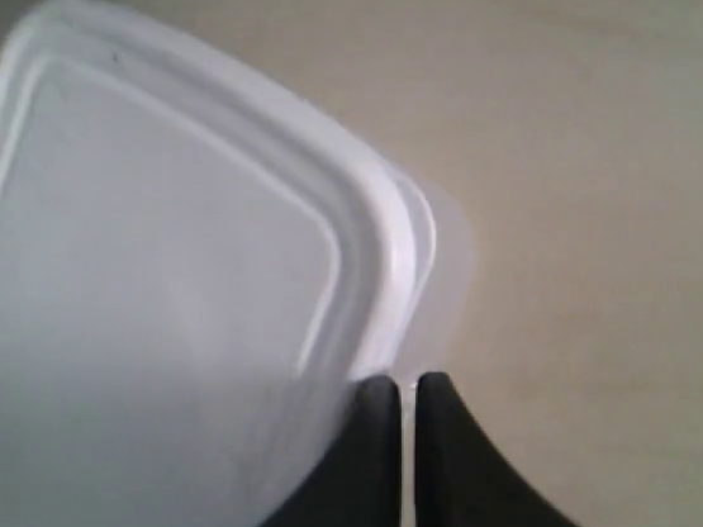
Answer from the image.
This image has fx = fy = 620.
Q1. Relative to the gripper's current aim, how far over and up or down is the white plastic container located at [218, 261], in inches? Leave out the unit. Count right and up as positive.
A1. [-2.3, 0.1]

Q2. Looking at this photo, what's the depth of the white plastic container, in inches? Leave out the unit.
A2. 7.8

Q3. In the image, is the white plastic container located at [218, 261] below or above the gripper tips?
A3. above

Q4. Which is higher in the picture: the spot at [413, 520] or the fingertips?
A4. the fingertips

